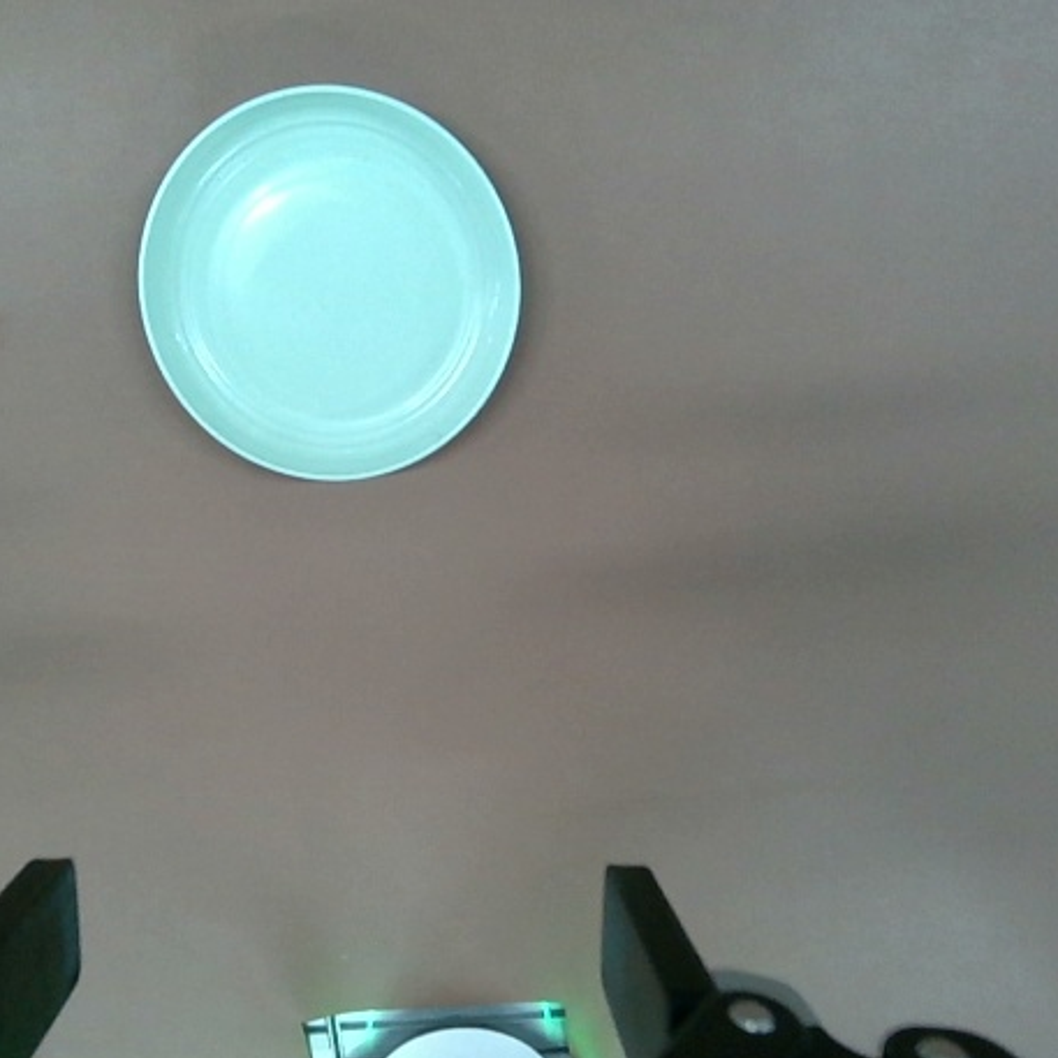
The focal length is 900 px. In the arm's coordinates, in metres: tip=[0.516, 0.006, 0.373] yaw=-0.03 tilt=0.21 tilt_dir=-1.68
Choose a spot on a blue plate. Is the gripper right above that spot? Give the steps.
Blue plate: at (334, 267)
Where the gripper would land: (392, 463)
Offset right in the picture ≈ -0.030 m
Offset up in the picture ≈ 0.104 m
Picture right, in the arm's axes = (cos(yaw), sin(yaw)) = (cos(-0.03), sin(-0.03)) = (1.000, -0.030)
Picture up, in the arm's axes = (-sin(yaw), cos(yaw)) = (0.030, 1.000)
Move = offset right × picture right + offset up × picture up = -0.030 × (1.000, -0.030) + 0.104 × (0.030, 1.000) = (-0.027, 0.105) m
New position = tip + move = (0.516, 0.006) + (-0.027, 0.105) = (0.489, 0.111) m
Length of the move = √((-0.027)² + 0.105²) = 0.108 m
Lined up (within 0.02 m)? 0.108 ≥ 0.02, so no
